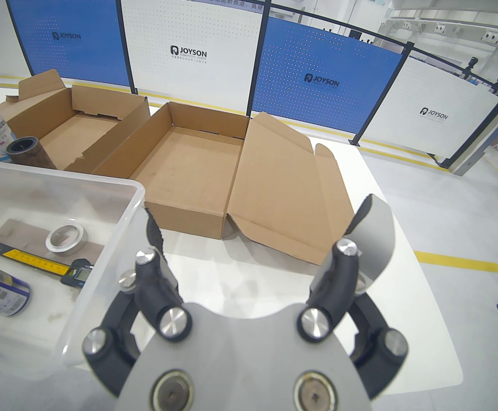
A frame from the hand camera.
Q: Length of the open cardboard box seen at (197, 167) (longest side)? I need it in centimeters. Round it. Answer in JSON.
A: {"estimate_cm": 48}
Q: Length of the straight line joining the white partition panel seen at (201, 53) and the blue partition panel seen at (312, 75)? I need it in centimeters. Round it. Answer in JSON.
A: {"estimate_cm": 123}
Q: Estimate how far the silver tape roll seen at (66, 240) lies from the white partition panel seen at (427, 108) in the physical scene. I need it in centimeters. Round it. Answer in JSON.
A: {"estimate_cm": 314}
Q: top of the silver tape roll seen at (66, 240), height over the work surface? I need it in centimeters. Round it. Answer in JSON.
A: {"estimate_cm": 2}
